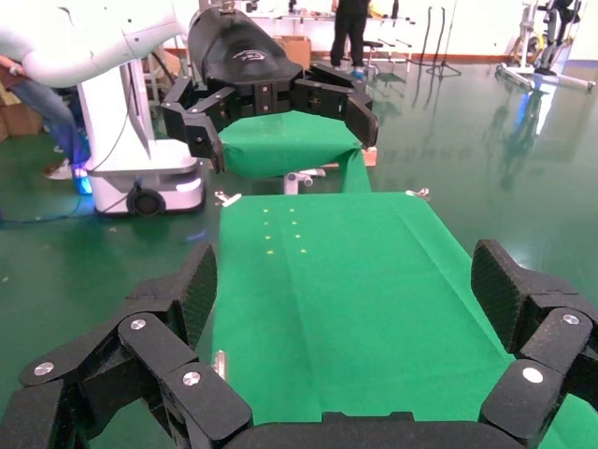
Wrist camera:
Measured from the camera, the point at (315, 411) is 0.57 m away.
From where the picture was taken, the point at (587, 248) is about 1.78 m away.
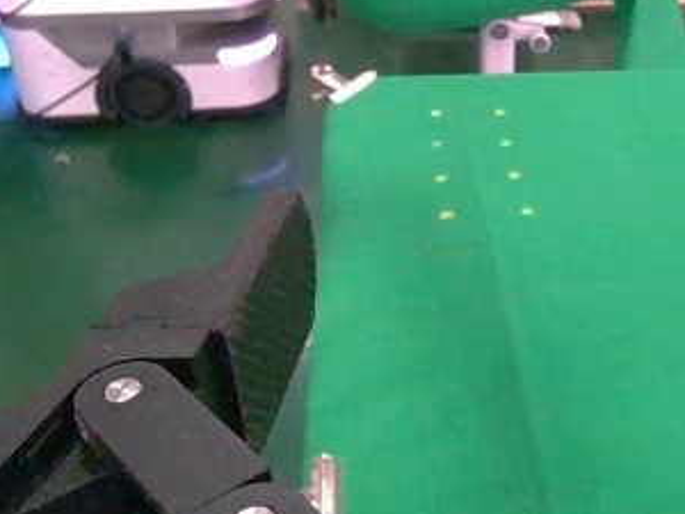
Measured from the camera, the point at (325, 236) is 0.87 m away.
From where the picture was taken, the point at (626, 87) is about 1.03 m away.
